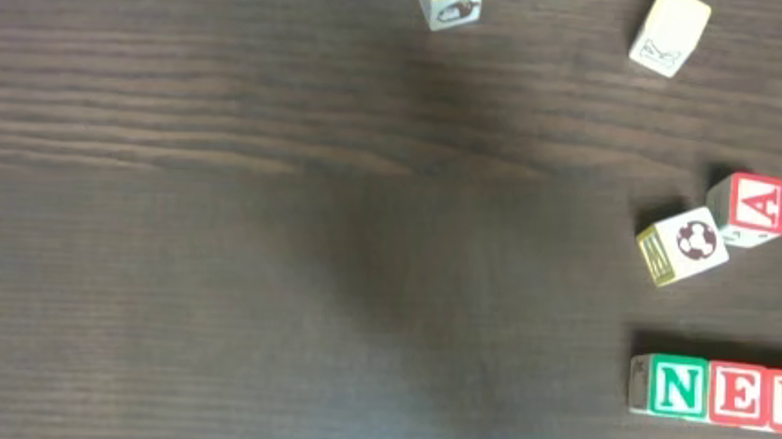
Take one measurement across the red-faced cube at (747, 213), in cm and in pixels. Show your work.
Physical size ≈ 3.9 cm
Edge pixels: (747, 173), (747, 246)
Apparent size = 246 − 173 = 73 px
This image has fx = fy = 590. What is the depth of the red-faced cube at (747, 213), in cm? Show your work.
Distance from the camera = focal length × physical size ÷ apparent size = 590 × 3.9 ÷ 73 = 31.5 cm
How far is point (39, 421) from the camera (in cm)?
29.3
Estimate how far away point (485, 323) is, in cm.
31.6
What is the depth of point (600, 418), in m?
0.31
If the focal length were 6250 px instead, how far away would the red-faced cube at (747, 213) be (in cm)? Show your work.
Distance from the camera = focal length × physical size ÷ apparent size = 6250 × 3.9 ÷ 73 = 333.9 cm
